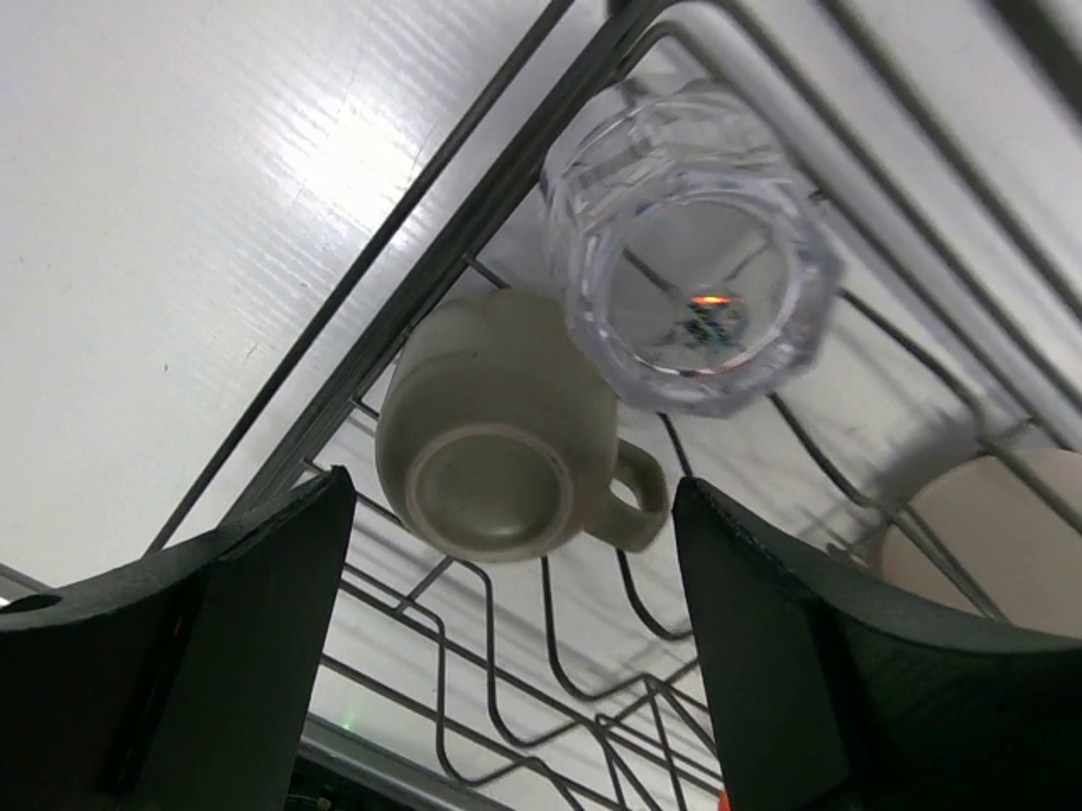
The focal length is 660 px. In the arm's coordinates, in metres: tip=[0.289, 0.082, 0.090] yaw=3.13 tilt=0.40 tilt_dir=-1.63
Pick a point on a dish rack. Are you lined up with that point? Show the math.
Dish rack: at (644, 722)
Going straight down, the gripper lands at: (512, 476)
Gap right in the image ≈ 0.059 m
Gap up in the image ≈ -0.199 m
Image right, in the arm's axes = (cos(yaw), sin(yaw)) = (cos(3.13), sin(3.13)) = (-1.000, 0.012)
Image up, in the arm's axes = (-sin(yaw), cos(yaw)) = (-0.012, -1.000)
Move = gap right × image right + gap up × image up = 0.059 × (-1.000, 0.012) + (-0.199) × (-0.012, -1.000) = (-0.057, 0.200) m
Goal = tip + move = (0.289, 0.082) + (-0.057, 0.200) = (0.232, 0.282) m
Distance to move = √((-0.057)² + 0.200²) = 0.208 m
Lined up (within 0.02 m)? 0.208 ≥ 0.02, so no
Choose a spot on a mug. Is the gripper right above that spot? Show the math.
Mug: at (501, 455)
Going straight down, the gripper lands at: (512, 476)
Gap right in the image ≈ -0.003 m
Gap up in the image ≈ 0.006 m
Image right, in the arm's axes = (cos(yaw), sin(yaw)) = (cos(3.13), sin(3.13)) = (-1.000, 0.012)
Image up, in the arm's axes = (-sin(yaw), cos(yaw)) = (-0.012, -1.000)
Move = gap right × image right + gap up × image up = -0.003 × (-1.000, 0.012) + 0.006 × (-0.012, -1.000) = (0.003, -0.006) m
Goal = tip + move = (0.289, 0.082) + (0.003, -0.006) = (0.292, 0.076) m
Distance to move = √(0.003² + (-0.006)²) = 0.007 m
Lined up (within 0.02 m)? 0.007 < 0.02, so yes
